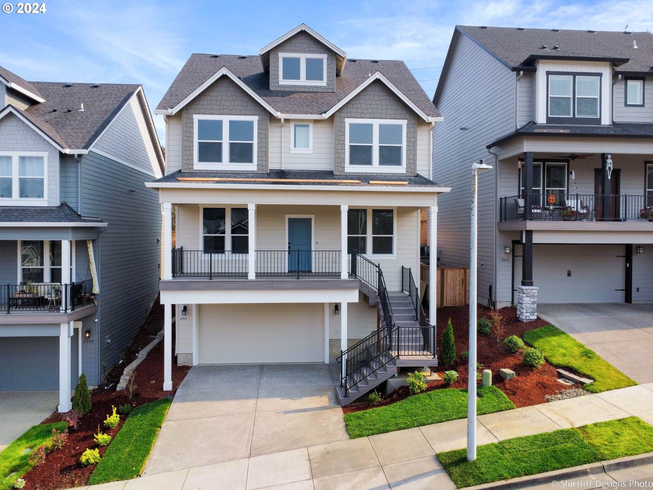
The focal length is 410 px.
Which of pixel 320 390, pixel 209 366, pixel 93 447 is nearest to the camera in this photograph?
pixel 93 447

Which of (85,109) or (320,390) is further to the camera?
(85,109)

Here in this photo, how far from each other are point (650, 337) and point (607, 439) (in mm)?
6342

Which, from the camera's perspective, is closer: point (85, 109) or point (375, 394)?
point (375, 394)

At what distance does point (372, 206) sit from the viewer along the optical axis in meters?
12.4

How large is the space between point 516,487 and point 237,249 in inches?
403

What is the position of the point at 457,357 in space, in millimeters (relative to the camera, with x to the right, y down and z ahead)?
(3789, 3259, 11742)

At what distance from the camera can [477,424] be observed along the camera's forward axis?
859 cm

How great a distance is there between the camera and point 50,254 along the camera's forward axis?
1354cm

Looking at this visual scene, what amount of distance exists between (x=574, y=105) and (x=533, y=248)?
5407 millimetres

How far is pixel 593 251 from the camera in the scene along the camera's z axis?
636 inches

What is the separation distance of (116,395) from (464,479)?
986 centimetres

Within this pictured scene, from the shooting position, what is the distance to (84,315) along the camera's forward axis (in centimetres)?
1310

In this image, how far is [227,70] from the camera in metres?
13.3

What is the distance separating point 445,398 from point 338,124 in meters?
9.19

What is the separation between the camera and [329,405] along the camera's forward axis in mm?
10453

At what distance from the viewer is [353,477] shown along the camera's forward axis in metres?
7.37

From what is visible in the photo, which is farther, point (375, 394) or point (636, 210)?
point (636, 210)

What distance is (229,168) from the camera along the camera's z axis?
44.8ft

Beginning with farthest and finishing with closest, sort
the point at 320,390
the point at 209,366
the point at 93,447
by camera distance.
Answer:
the point at 209,366
the point at 320,390
the point at 93,447

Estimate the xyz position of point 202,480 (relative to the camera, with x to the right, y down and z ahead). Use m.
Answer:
(-2.29, 4.38, 7.54)

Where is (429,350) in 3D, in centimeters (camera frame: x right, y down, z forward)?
(281, 287, 1108)

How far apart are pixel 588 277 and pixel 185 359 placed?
51.0ft
